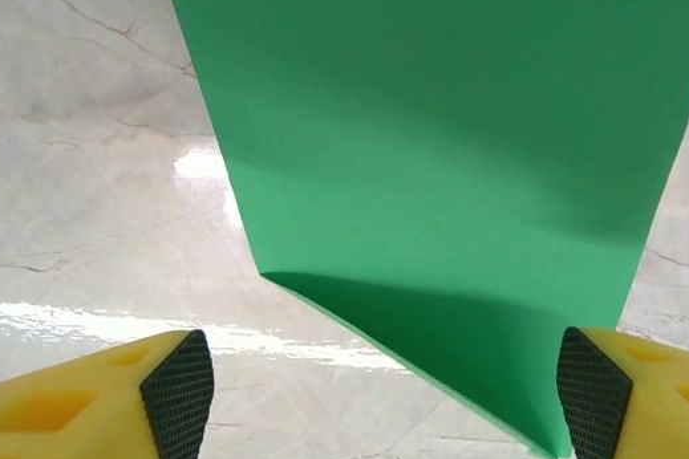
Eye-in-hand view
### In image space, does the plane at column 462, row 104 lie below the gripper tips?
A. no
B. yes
A

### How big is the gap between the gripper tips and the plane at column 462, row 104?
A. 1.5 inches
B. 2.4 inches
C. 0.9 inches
B

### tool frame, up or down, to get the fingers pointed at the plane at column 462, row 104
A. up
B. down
A

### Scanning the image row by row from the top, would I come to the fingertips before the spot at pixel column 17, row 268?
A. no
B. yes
A

